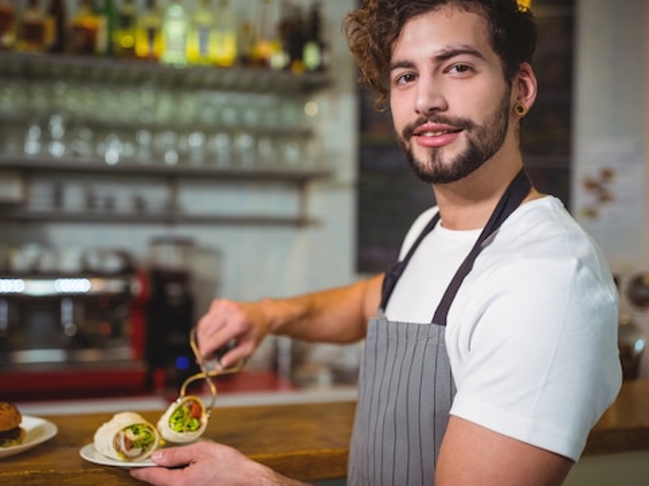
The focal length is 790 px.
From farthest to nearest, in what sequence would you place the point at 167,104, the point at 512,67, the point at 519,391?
the point at 167,104
the point at 512,67
the point at 519,391

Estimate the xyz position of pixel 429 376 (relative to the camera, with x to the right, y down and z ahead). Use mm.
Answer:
(181, 232, 1371)

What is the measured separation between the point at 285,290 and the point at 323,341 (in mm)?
2074

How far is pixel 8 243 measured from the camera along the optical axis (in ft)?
12.2

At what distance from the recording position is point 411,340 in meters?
1.43

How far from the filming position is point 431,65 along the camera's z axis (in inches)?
55.7

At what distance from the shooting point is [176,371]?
3424 millimetres

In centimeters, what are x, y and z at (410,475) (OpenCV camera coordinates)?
(15, 41, 140)

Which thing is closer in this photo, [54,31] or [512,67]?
[512,67]

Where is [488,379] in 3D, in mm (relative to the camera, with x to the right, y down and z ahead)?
(241, 201, 1170)

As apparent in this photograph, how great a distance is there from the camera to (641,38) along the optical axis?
383 centimetres

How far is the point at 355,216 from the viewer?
408 centimetres

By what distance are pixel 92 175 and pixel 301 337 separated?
2.18 meters

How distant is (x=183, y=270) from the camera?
373cm

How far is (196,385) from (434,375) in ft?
7.28

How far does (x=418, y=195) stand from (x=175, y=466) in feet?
9.19

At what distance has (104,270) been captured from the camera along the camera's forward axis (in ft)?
11.0

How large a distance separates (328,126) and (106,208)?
1.20 m

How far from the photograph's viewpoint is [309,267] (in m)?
4.15

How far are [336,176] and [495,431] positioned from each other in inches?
119

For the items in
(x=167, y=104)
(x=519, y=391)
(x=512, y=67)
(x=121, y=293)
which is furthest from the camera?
(x=167, y=104)

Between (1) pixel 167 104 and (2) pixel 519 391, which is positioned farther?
(1) pixel 167 104

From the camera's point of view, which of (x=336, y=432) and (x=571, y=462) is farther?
(x=336, y=432)
